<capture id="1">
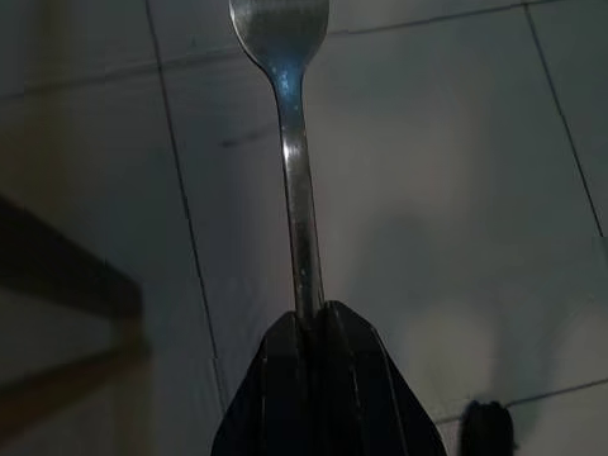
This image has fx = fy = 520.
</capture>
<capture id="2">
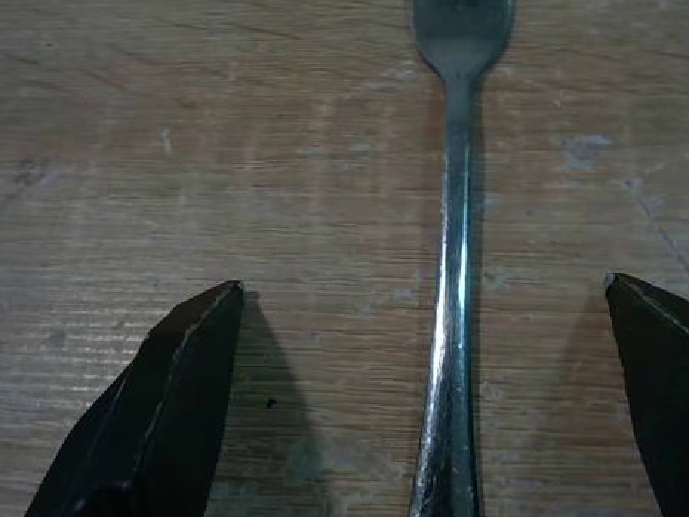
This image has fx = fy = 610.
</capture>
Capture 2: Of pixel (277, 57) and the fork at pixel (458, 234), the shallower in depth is the fork at pixel (458, 234).
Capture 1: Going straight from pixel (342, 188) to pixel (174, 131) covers 265 millimetres.
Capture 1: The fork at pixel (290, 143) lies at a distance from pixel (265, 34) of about 29 millimetres.
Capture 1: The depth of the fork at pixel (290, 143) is 116 millimetres.
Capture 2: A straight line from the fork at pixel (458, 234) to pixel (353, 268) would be 22 millimetres long.
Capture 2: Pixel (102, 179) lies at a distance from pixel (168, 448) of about 78 millimetres.
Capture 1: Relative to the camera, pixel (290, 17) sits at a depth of 127 millimetres.
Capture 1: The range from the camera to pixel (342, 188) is 761 millimetres.
